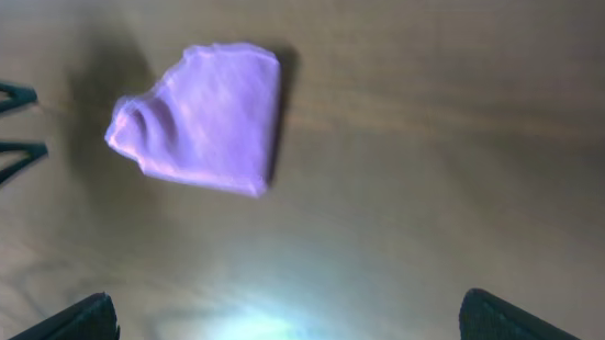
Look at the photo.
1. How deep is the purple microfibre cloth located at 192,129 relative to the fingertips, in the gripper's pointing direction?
about 265 mm
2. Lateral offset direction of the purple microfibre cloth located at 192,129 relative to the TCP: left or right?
left
